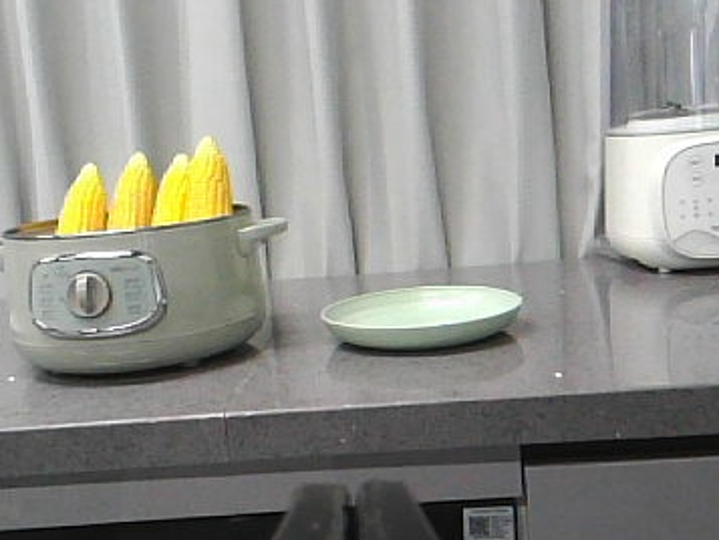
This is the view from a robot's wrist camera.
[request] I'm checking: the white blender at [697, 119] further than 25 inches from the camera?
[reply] Yes.
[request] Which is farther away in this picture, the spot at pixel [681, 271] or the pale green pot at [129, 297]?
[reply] The spot at pixel [681, 271].
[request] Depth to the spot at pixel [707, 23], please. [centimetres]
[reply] 119.2 centimetres.
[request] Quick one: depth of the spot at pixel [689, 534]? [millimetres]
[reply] 778 millimetres.
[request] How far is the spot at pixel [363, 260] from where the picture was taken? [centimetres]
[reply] 141.4 centimetres.
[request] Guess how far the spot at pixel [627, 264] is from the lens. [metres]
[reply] 1.269 metres.
